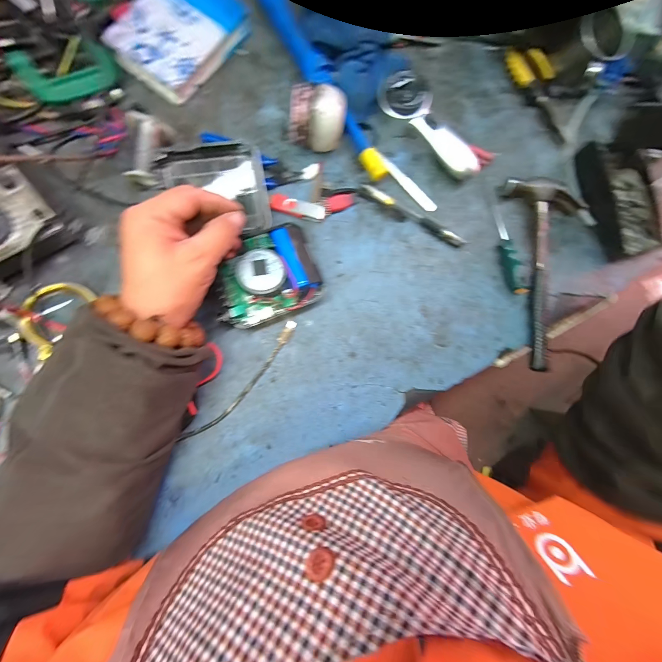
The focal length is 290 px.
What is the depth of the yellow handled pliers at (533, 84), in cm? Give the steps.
Opposite edges: (503, 56), (566, 138)
Physical size parallel to the image plane ~ 14.4 cm
Apparent size = sqrt((566 - 503)**2 + (138 - 56)**2) = 103 px
Depth = focal length * physical size / apparent size = 290 * 14.4 / 103 = 40.5 cm
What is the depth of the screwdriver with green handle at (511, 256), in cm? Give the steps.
Opposite edges: (496, 205), (519, 295)
Physical size parallel to the image plane ~ 11.8 cm
Apparent size = sqrt((519 - 496)**2 + (295 - 205)**2) = 93 px
Depth = focal length * physical size / apparent size = 290 * 11.8 / 93 = 36.8 cm
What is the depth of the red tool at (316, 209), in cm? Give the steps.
Opposite edges: (269, 204), (352, 204)
Physical size parallel to the image plane ~ 10.0 cm
Apparent size = 352 - 269 = 83 px
Depth = focal length * physical size / apparent size = 290 * 10.0 / 83 = 34.9 cm
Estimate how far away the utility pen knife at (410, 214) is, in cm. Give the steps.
Opposite edges: (359, 186), (464, 245)
Physical size parallel to the image plane ~ 15.1 cm
Apparent size = sqrt((464 - 359)**2 + (245 - 186)**2) = 120 px
Depth = focal length * physical size / apparent size = 290 * 15.1 / 120 = 36.5 cm
